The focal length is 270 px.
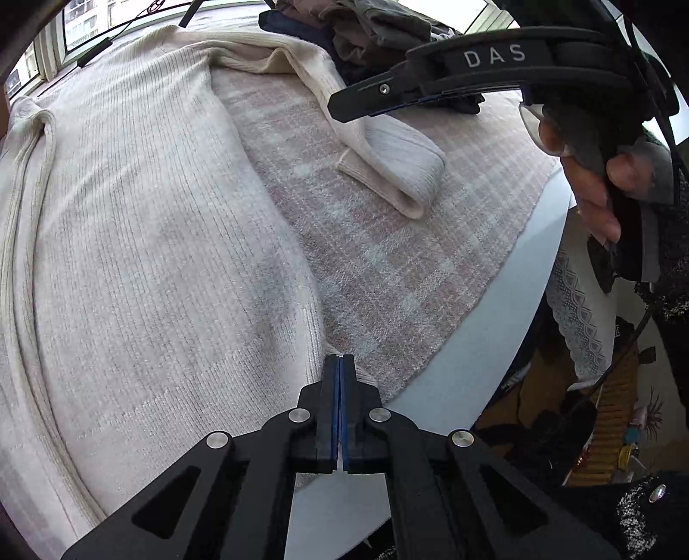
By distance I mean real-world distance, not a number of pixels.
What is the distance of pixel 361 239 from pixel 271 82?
19.9cm

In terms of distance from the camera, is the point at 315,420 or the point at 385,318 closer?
the point at 315,420

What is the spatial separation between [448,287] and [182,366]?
0.613ft

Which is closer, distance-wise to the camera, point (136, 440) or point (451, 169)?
point (136, 440)

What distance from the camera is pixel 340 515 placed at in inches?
4.66

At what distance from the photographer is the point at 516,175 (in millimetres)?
293

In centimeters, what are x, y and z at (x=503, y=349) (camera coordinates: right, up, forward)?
(13.6, -4.9, 19.0)

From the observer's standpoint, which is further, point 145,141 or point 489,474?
point 145,141

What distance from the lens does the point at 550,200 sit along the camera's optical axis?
0.320 meters

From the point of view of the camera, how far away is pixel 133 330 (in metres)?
0.120

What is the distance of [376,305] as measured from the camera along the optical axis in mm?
165

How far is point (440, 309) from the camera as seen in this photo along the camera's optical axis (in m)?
0.180

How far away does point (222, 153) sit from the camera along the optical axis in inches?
6.11

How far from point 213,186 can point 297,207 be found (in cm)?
5.9

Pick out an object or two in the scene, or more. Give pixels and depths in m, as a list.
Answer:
- sweater (151, 241): 0.133 m

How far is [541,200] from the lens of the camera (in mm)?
301

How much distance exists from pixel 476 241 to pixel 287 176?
16.8 centimetres

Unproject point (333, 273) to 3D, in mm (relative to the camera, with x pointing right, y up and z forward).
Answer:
(-5, 11, 162)
